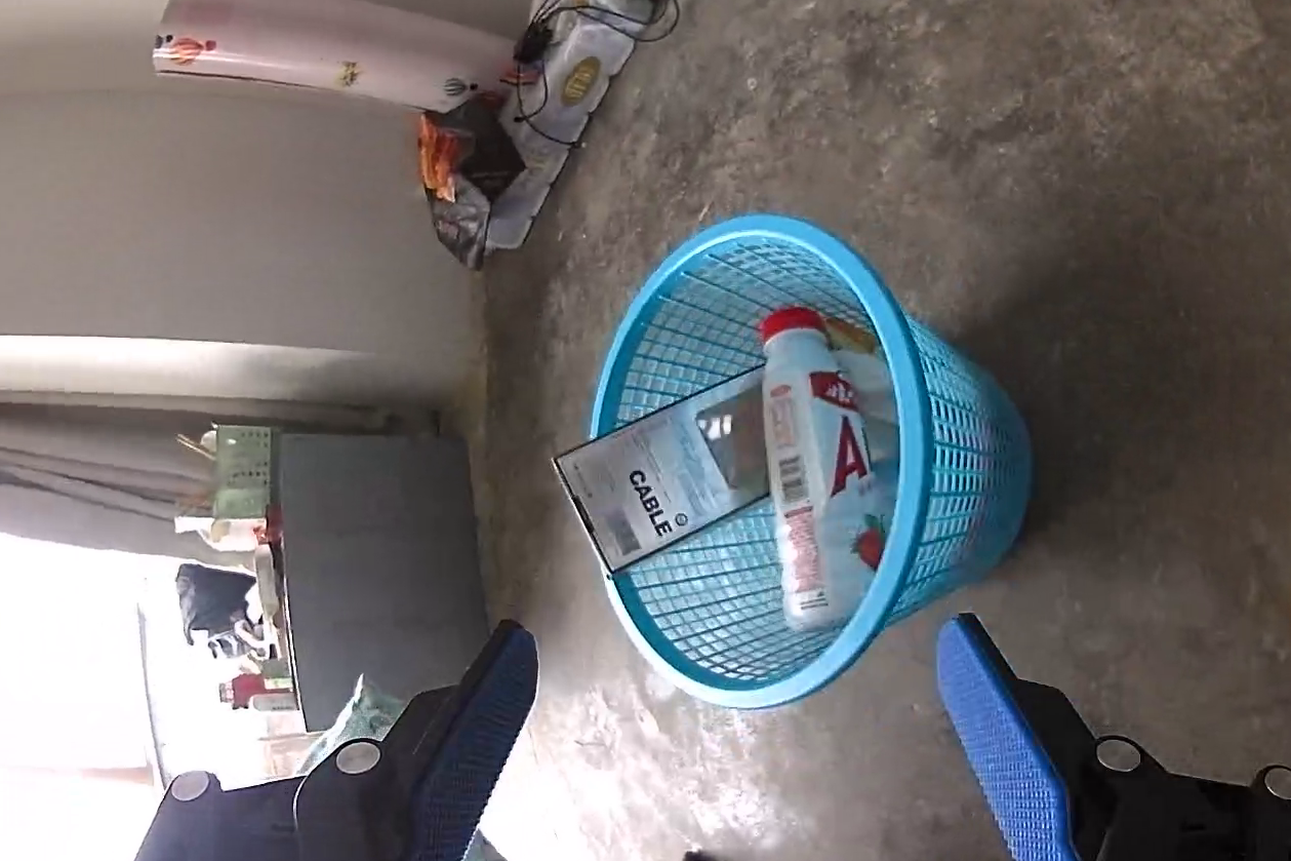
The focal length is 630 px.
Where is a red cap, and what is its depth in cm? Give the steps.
Location: (792, 319)
Edges: (760, 327), (822, 317)
Size in the image = sqrt((822 - 760)^2 + (327 - 317)^2) = 63 px
Physical size: about 3.9 cm
Distance from the camera = focal length * physical size / size in the image = 630 * 3.9 / 63 = 39.0 cm
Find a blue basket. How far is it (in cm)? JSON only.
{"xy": [700, 607], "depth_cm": 39.0}
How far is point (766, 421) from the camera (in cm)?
37.2
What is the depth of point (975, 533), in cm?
33.2
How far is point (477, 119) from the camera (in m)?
0.836
